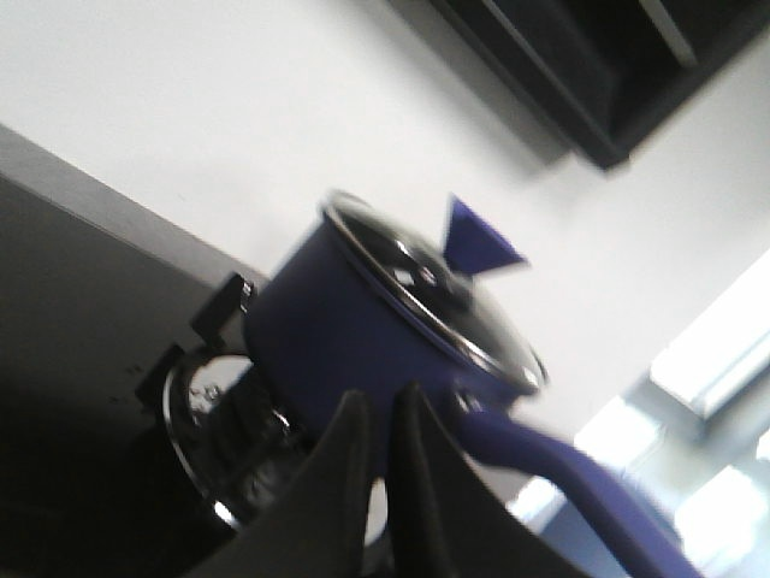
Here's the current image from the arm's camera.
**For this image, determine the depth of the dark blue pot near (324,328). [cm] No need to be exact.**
Approximately 29 cm.

